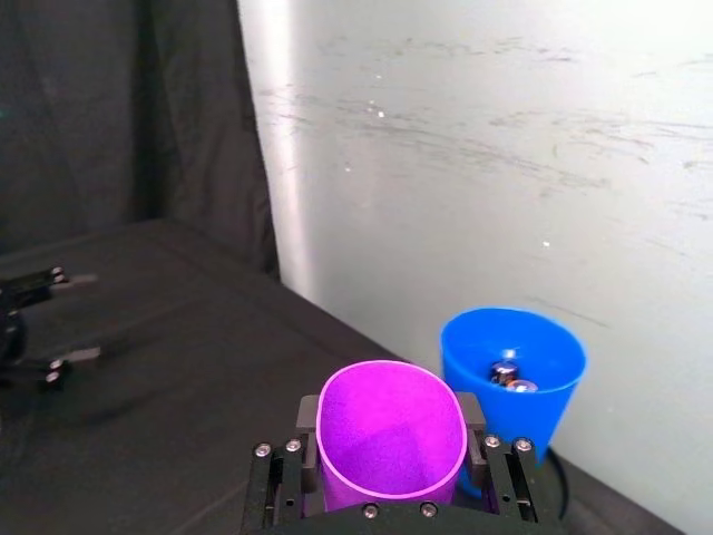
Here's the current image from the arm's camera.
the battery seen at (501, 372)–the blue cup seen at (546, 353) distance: 2 centimeters
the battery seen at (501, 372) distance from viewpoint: 22 centimeters
